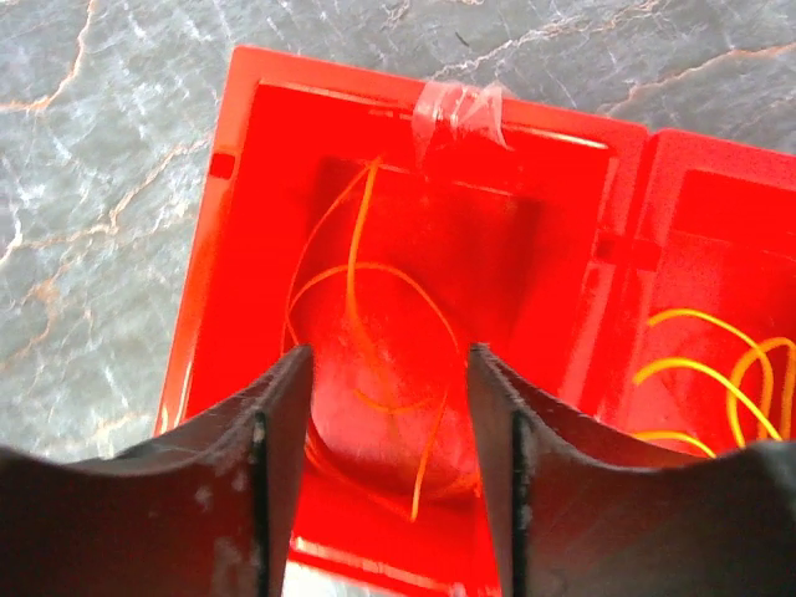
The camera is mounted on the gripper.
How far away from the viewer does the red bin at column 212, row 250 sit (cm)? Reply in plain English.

The depth of the red bin at column 212, row 250 is 14.1 centimeters.

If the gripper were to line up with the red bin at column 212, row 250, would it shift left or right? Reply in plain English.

In the photo, the red bin at column 212, row 250 is found to the left of the gripper.

